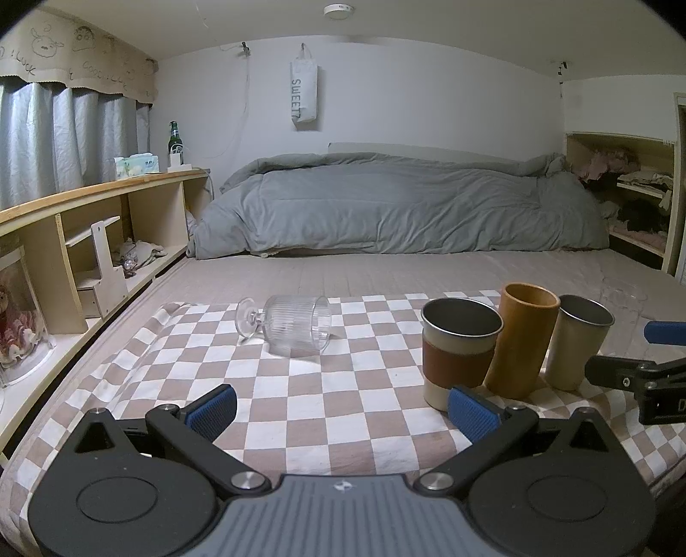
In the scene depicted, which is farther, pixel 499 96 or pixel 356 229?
pixel 499 96

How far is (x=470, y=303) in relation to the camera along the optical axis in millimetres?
325

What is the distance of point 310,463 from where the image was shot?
26.4cm

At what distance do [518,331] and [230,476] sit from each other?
314 mm

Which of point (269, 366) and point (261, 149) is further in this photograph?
point (261, 149)

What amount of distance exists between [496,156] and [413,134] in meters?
0.471

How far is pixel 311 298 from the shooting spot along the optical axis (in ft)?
1.360

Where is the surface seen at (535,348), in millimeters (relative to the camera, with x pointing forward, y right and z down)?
(296, 206, 39)

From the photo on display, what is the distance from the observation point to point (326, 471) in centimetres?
25.7

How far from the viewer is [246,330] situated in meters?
0.449

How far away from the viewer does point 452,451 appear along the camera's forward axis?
0.882 feet

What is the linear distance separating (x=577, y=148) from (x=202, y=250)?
2.053 m

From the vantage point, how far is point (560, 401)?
311 millimetres

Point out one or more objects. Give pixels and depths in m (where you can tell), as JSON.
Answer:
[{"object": "ribbed glass cup", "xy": [296, 326]}, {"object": "sleeved cup", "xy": [461, 347], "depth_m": 0.270}, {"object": "checkered cloth", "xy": [343, 411], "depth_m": 0.324}]

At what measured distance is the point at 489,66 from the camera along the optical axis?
1168mm

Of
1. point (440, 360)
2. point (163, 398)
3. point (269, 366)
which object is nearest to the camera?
point (440, 360)

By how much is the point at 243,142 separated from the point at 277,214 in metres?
0.540

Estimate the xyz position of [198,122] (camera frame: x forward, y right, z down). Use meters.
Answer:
(1.187, -0.672, -0.884)
